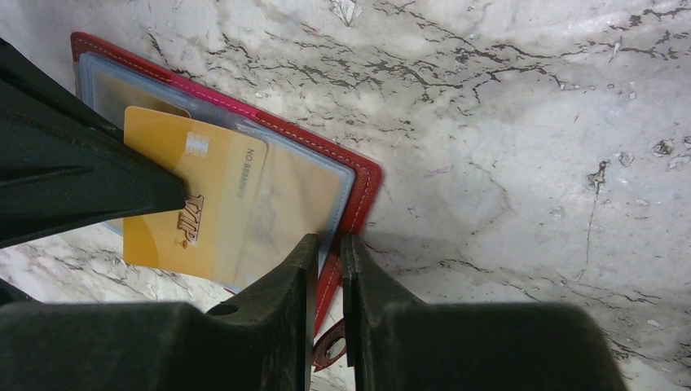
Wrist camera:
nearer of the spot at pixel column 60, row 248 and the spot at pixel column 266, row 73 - The spot at pixel column 266, row 73.
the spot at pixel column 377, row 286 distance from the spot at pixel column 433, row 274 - 6.4 cm.
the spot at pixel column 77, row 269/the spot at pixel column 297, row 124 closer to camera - The spot at pixel column 297, row 124.
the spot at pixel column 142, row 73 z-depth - 15.7 cm.
